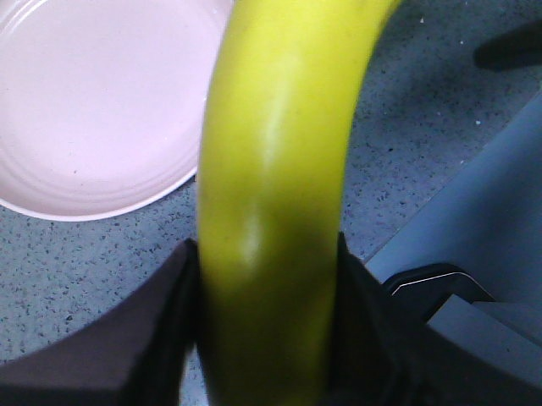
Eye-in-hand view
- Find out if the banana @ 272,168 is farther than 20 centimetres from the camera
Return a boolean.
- False
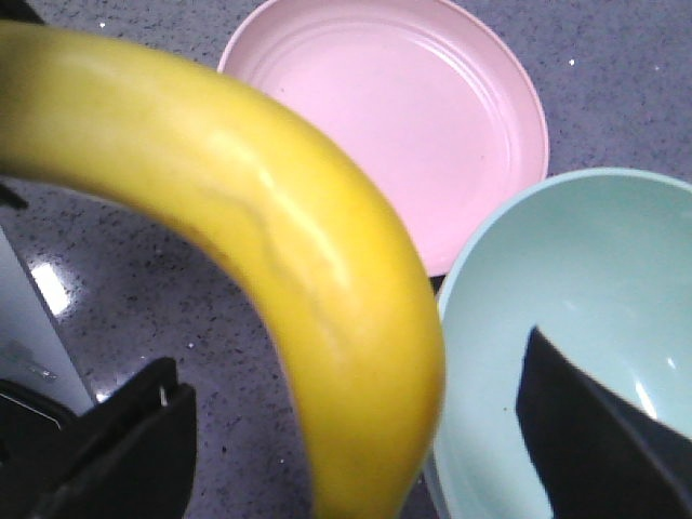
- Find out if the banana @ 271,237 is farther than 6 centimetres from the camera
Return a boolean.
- True
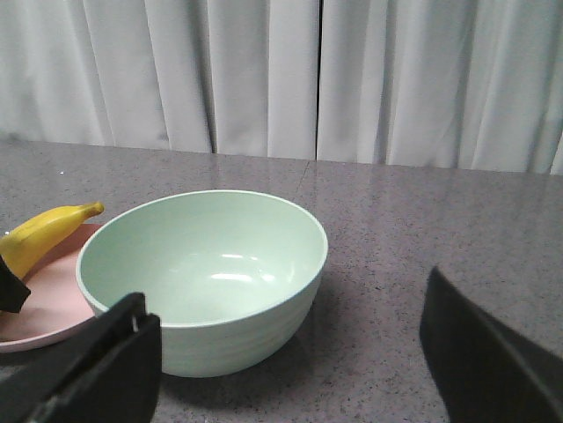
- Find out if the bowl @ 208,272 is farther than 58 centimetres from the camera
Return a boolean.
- False
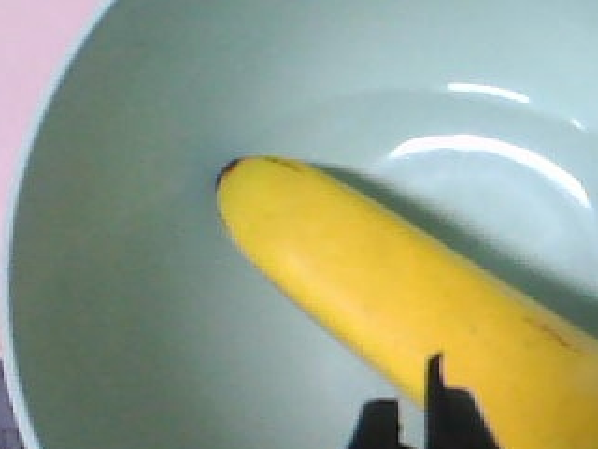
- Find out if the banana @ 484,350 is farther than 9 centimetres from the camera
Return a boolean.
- True
